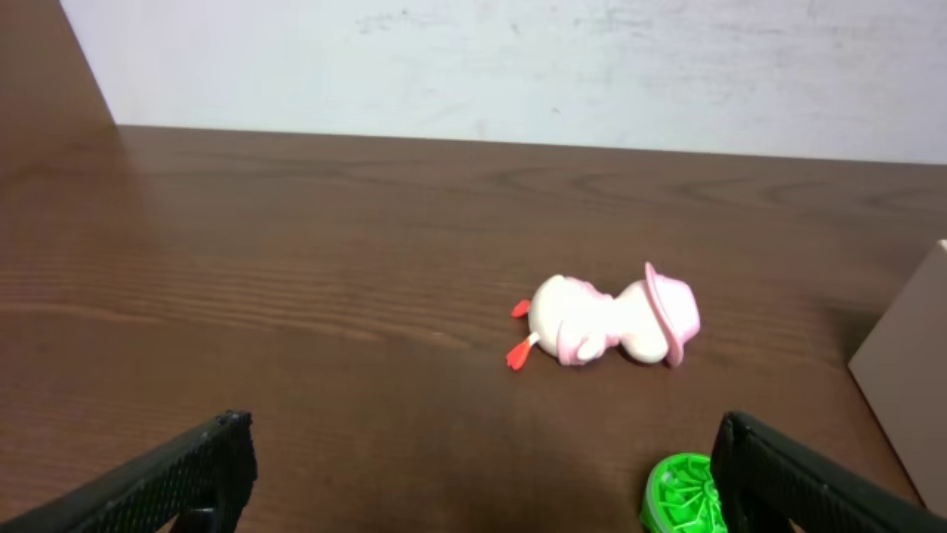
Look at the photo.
Compute the left/right, up/down and forward/back components of the move to the green round toy seen at [682, 498], in the hand frame. A rough figure will do. Answer in a sentence. -> The hand-frame displacement from the fingertips to the green round toy seen at [682, 498] is 10 cm to the right, 12 cm down and 8 cm forward.
How far ahead, along the approach direction, is the pink duck toy seen at [583, 320] from the gripper fingers? A rough figure will do. Answer in a sentence. -> Projected onto the approach axis, the distance from the fingertips to the pink duck toy seen at [583, 320] comes to 18 cm.
Should the end effector go left or right so it's aligned with the pink duck toy seen at [583, 320]? Answer in a sentence. -> The lateral correction needed for the pink duck toy seen at [583, 320] is to the right.
